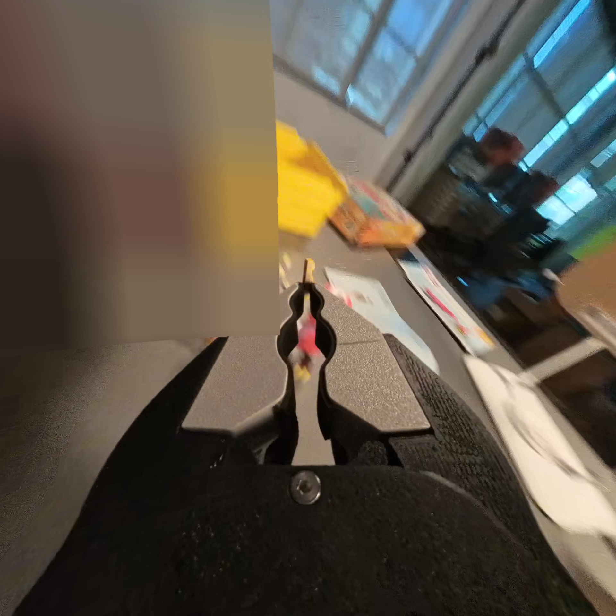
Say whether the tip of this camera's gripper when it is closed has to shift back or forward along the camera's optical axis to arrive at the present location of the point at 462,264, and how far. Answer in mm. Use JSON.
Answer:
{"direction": "forward", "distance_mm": 3475}

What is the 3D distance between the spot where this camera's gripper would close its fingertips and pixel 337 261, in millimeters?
316

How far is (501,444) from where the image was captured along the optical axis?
0.340m

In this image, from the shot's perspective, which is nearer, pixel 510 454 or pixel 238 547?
pixel 238 547

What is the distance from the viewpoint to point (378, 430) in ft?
0.210

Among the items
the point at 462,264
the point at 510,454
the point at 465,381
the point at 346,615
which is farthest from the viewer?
the point at 462,264

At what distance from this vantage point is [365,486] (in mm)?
50

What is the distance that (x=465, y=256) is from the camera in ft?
12.540

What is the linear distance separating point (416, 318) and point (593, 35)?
17.425 feet

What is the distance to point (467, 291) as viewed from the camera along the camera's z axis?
312.5 cm

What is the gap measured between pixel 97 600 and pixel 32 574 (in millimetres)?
146

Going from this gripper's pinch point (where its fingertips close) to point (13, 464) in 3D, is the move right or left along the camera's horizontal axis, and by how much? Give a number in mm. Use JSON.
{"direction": "left", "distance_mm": 154}

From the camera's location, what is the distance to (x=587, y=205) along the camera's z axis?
4.298 metres

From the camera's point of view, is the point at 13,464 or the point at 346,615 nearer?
the point at 346,615

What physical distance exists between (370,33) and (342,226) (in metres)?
3.160

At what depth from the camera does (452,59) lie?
2.773 metres

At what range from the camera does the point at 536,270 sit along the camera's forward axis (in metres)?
4.028

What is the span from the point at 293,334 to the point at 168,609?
7.8 cm

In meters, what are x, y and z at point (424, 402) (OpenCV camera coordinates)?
(0.032, 0.026, 0.071)

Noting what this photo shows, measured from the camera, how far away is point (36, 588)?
0.136ft

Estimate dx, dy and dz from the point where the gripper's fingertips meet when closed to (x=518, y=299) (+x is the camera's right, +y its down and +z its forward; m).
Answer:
(2.063, -0.073, 2.381)

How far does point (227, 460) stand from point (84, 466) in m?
0.152

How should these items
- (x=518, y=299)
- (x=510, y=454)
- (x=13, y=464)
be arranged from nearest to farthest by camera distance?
(x=13, y=464) < (x=510, y=454) < (x=518, y=299)

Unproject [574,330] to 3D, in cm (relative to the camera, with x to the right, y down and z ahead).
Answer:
(224.7, 19.1, 218.0)

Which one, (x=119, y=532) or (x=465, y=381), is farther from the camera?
(x=465, y=381)

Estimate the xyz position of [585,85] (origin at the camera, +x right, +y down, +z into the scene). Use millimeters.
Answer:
(3844, -3083, 3586)
